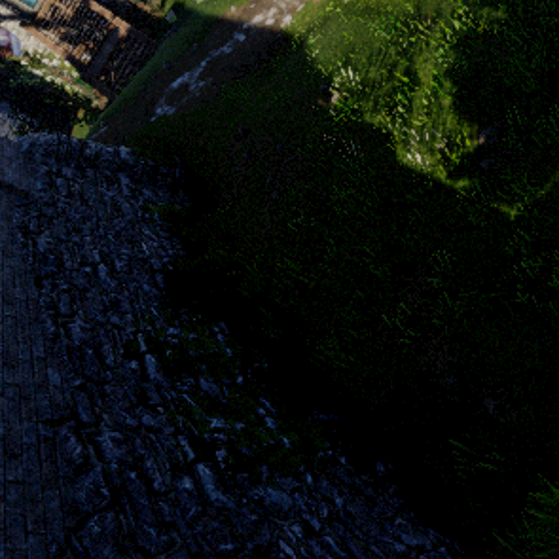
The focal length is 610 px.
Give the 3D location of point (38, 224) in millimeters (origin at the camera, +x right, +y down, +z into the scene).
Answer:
(-4541, -1157, 11718)

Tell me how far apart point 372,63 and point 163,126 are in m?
8.55

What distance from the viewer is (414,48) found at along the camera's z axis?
1302 centimetres

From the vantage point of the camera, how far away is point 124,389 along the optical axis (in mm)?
8714

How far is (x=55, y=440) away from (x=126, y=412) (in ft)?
3.42

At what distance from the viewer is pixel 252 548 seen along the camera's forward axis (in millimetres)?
7112

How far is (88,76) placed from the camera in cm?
2746

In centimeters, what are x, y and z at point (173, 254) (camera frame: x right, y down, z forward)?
(-221, -65, 1305)

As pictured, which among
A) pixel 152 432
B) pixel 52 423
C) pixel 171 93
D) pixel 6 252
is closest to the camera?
pixel 52 423

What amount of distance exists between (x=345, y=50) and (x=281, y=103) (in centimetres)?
218

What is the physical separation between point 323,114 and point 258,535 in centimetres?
938

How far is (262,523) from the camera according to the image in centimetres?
743

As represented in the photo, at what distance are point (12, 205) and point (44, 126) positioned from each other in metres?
27.7

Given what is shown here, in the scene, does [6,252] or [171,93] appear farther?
[171,93]

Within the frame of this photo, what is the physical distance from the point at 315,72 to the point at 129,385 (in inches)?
380

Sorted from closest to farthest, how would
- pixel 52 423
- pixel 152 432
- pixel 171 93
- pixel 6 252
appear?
pixel 52 423
pixel 152 432
pixel 6 252
pixel 171 93

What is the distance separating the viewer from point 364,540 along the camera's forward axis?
7.84 metres

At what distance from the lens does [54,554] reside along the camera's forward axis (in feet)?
19.9

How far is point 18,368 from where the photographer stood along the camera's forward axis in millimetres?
7967

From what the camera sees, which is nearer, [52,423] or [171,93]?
[52,423]

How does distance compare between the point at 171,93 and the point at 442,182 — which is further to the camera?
the point at 171,93

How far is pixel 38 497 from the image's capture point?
6.50m

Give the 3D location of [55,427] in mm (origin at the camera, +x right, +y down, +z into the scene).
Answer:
(-2507, 1557, 7454)
